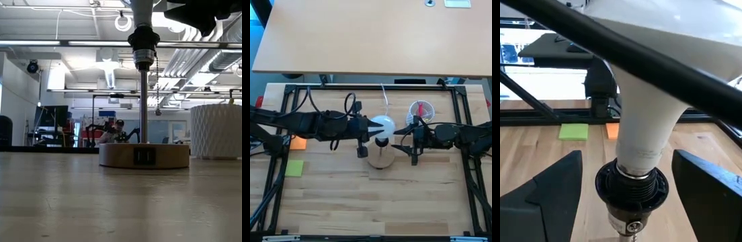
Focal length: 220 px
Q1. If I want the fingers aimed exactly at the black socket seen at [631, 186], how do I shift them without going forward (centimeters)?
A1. Relative to where the gripper currently aims, the black socket seen at [631, 186] lies 0.4 cm right and 3.2 cm down.

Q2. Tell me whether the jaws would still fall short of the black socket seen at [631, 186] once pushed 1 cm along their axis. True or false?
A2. true

